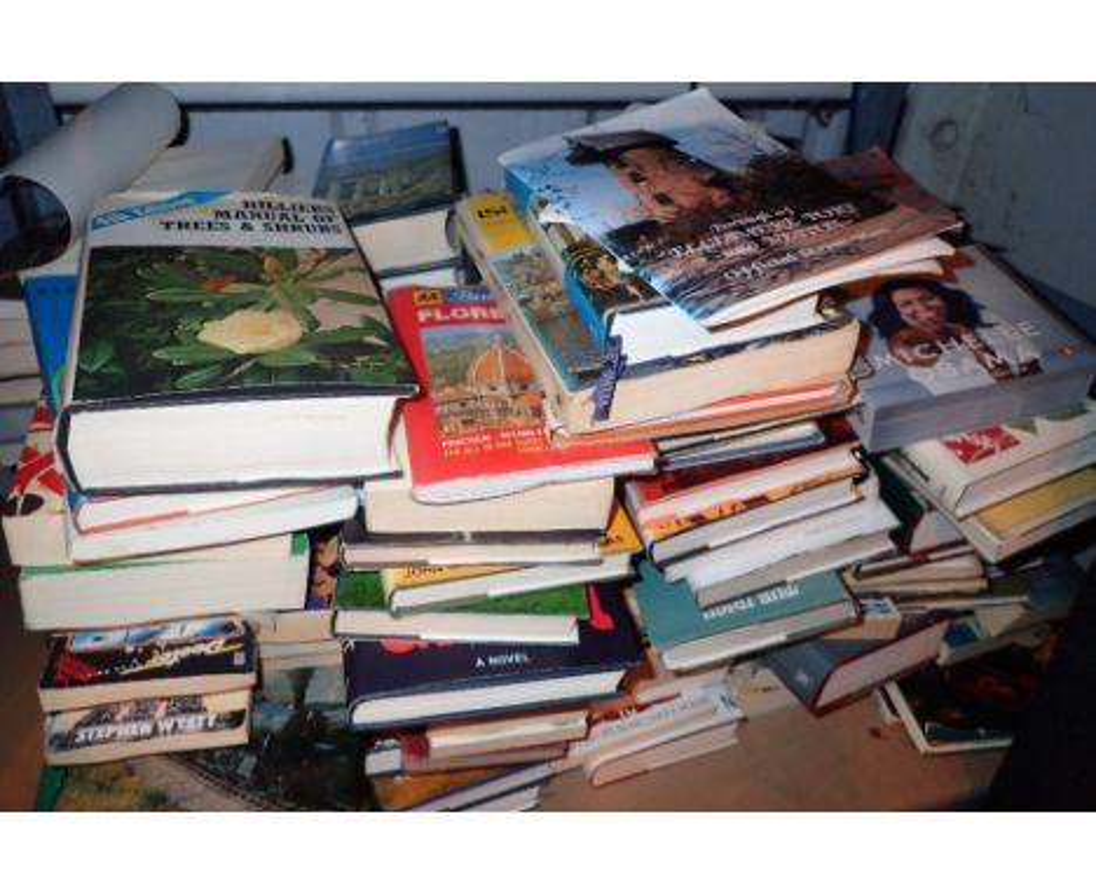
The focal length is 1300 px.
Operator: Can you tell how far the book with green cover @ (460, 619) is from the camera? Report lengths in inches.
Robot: 27.2 inches
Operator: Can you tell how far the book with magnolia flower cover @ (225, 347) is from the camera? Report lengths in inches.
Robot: 24.1 inches
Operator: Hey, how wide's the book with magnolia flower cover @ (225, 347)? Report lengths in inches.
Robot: 5.4 inches
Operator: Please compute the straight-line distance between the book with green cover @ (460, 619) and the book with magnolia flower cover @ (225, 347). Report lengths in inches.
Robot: 7.5 inches
